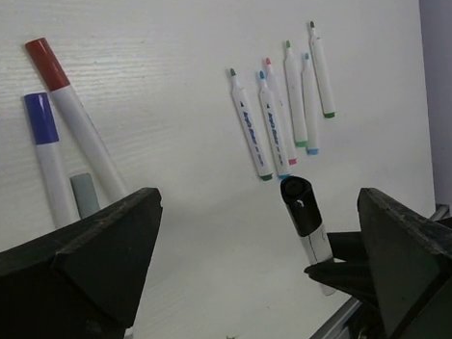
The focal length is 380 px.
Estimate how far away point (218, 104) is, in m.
0.33
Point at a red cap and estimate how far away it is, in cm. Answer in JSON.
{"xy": [38, 48], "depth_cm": 21.9}
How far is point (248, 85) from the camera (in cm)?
35.3
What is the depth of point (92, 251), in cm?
9.4
